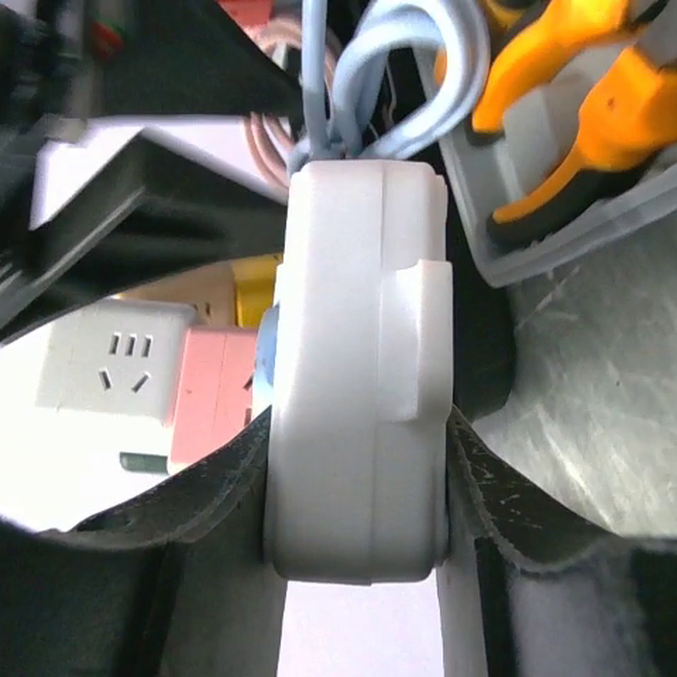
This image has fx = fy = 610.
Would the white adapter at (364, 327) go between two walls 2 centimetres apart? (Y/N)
N

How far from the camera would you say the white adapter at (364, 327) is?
approximately 10.7 centimetres

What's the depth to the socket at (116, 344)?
approximately 24.1 centimetres

